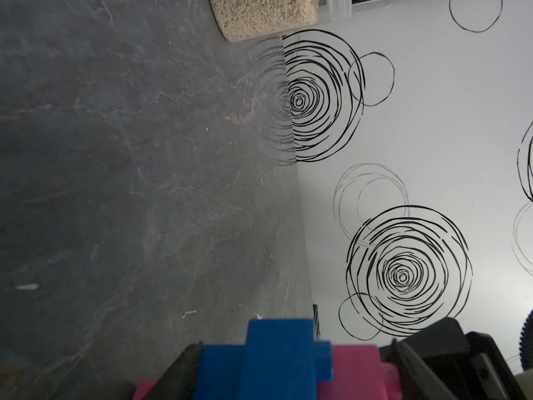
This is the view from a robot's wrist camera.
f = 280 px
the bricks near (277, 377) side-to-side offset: 0.4 cm to the left
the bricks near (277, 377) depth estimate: 6.7 cm
